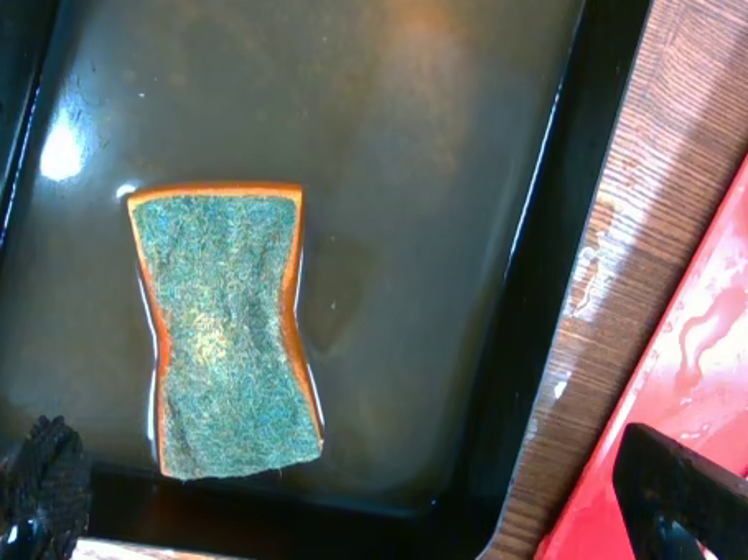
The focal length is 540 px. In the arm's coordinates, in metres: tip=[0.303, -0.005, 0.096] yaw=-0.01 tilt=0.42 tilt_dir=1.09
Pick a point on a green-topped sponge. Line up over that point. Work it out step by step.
Green-topped sponge: at (226, 330)
Spot straight below the gripper: (295, 345)
Offset right in the image ≈ -0.022 m
Offset up in the image ≈ 0.006 m
Image right, in the arm's axes = (cos(yaw), sin(yaw)) = (cos(-0.01), sin(-0.01)) = (1.000, -0.010)
Image up, in the arm's axes = (-sin(yaw), cos(yaw)) = (0.010, 1.000)
Move = offset right × image right + offset up × image up = -0.022 × (1.000, -0.010) + 0.006 × (0.010, 1.000) = (-0.022, 0.006) m
Goal = tip + move = (0.303, -0.005) + (-0.022, 0.006) = (0.281, 0.001) m
Length of the move = √((-0.022)² + 0.006²) = 0.023 m
Lined up to begin with (within 0.02 m)? 0.023 ≥ 0.02, so no
